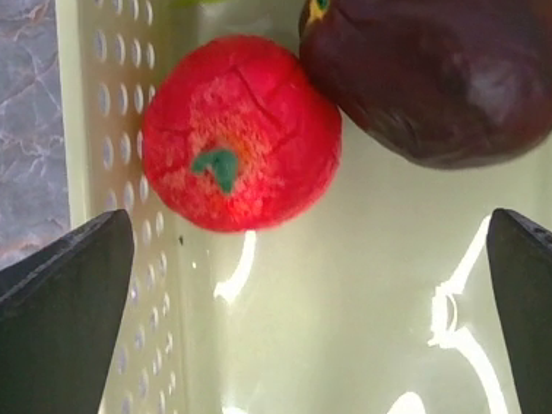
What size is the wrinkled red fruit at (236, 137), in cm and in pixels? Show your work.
Real size ≈ 5.7 cm
Edge pixels: (175, 68), (302, 212)
Size in pixels = √((302 - 175)² + (212 - 68)²) = 192 px
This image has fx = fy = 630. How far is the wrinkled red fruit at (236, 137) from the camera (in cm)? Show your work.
Distance from the camera = focal length · real size / size in pixels = 630 · 5.7 / 192 = 18.7 cm
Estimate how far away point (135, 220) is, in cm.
19.8
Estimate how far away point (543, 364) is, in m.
0.114
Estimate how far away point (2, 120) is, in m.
0.241
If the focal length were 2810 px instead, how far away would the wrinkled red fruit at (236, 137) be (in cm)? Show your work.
Distance from the camera = focal length · real size / size in pixels = 2810 · 5.7 / 192 = 83.4 cm
